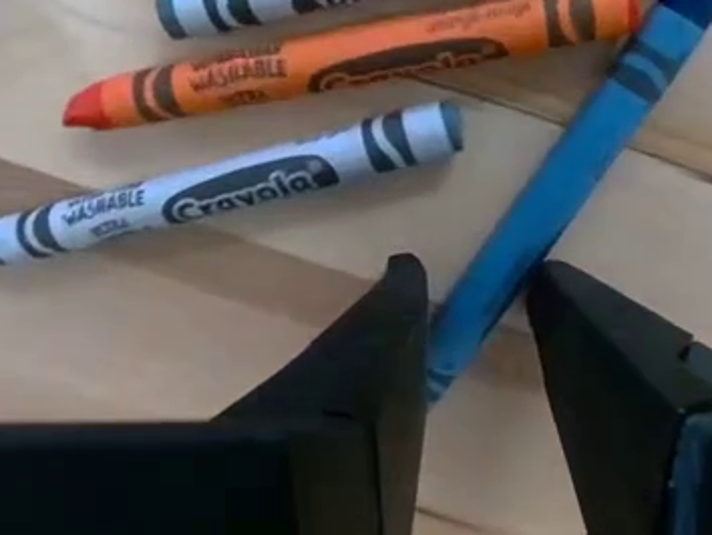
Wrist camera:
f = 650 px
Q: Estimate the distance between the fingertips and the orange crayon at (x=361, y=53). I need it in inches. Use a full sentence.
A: The separation between the fingertips and the orange crayon at (x=361, y=53) measures 1.8 in.
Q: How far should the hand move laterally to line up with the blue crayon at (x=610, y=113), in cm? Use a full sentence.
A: I need to move sideways to line up with the blue crayon at (x=610, y=113), and the move is 1.6 cm right.
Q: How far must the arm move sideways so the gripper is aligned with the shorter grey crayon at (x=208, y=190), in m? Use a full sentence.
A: The lateral offset of the shorter grey crayon at (x=208, y=190) from the gripper fingertips is 0.045 m left.
